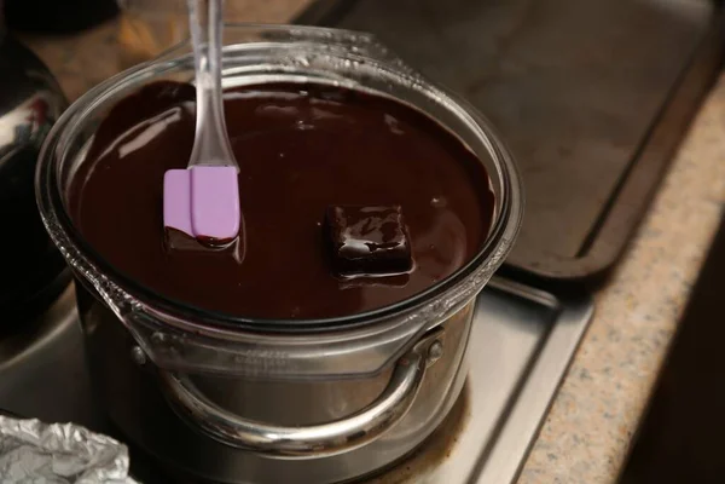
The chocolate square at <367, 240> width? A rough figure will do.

It measures about 4 centimeters.

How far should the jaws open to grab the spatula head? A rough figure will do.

Just about 4 centimeters.

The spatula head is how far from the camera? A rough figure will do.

The depth is 64 centimeters.

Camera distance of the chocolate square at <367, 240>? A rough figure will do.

61 centimeters or so.

